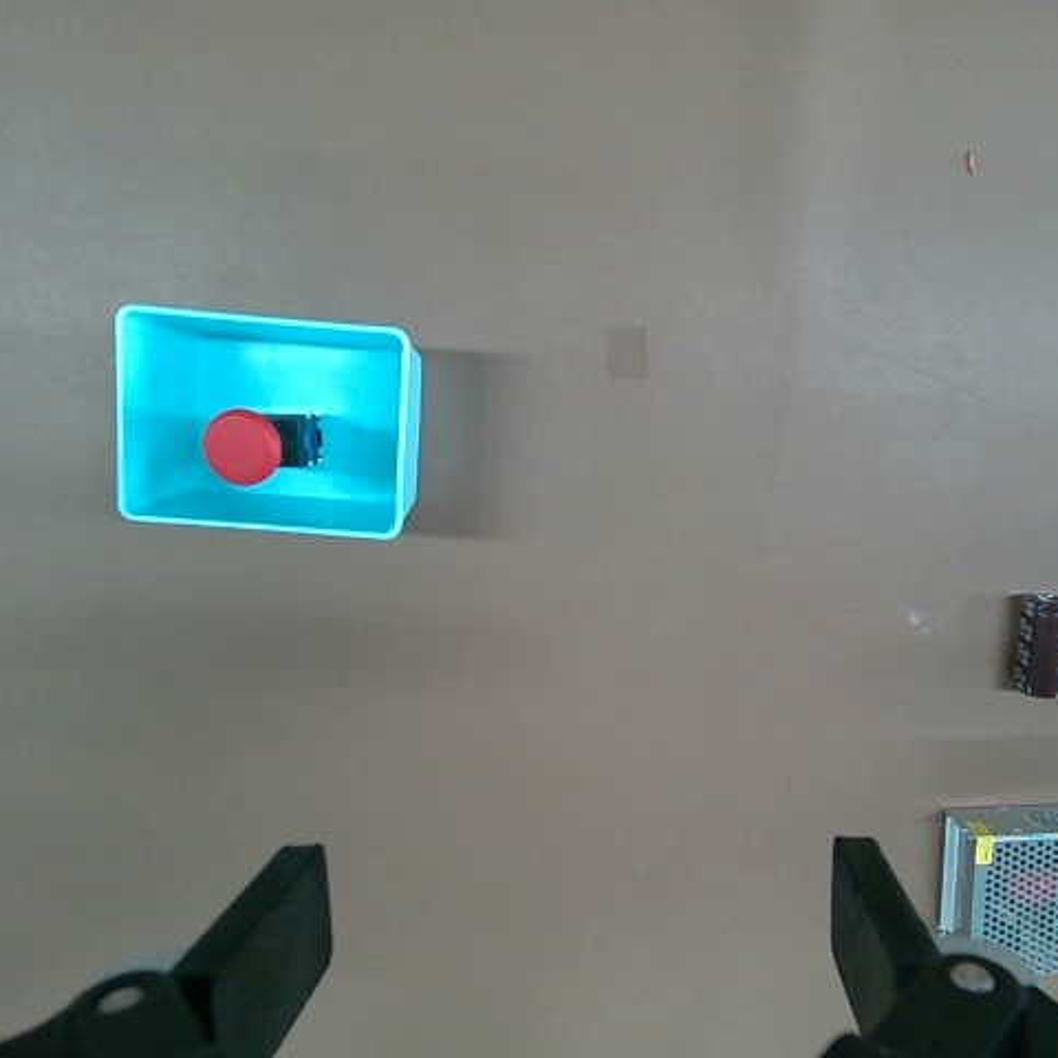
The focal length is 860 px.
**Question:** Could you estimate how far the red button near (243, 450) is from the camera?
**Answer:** roughly 42.5 cm

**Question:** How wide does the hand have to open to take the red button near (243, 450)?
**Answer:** roughly 3.8 cm

